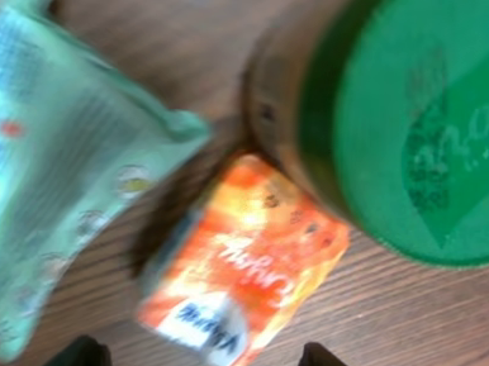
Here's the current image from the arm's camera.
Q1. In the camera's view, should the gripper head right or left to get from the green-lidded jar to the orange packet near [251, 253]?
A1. left

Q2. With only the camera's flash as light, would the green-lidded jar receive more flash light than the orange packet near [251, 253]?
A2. yes

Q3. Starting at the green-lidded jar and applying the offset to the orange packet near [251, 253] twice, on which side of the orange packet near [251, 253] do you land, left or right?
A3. left

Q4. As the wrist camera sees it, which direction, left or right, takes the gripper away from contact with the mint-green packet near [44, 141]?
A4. right

